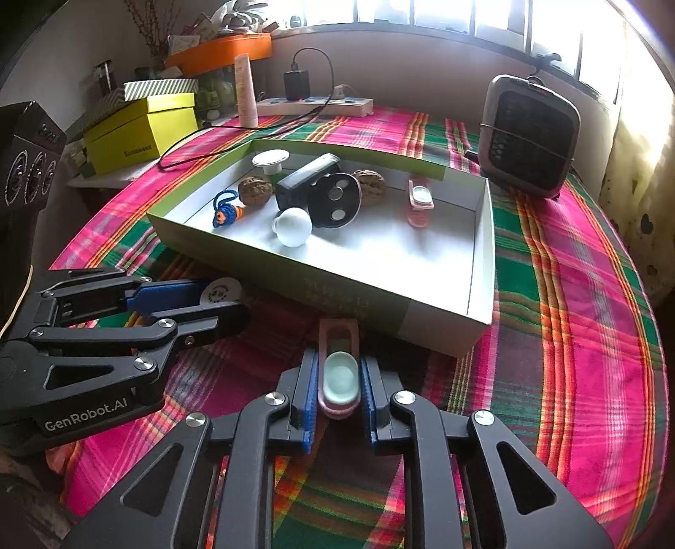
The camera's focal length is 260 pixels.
**Question:** Estimate the camera's range to the point at x=166, y=373.
**Answer:** 74 mm

**Question:** How much distance separates the camera from the pink clip seen at x=338, y=380?
**Answer:** 98 mm

**Question:** What's the camera's distance to the point at x=313, y=275?
**Answer:** 120 mm

**Question:** Taking the point at x=274, y=426 as the closer one, how much farther is the point at x=177, y=381?
**Answer:** 48 mm

**Question:** Answer this for the image: the point at x=431, y=382 closer to the camera than the point at x=310, y=502? Write 1 for yes and 0 for no.
**Answer:** 0

**Question:** In three-dimensional space, how far apart are the pink clip seen at x=338, y=380 and the point at x=166, y=373?
**Answer:** 67 mm

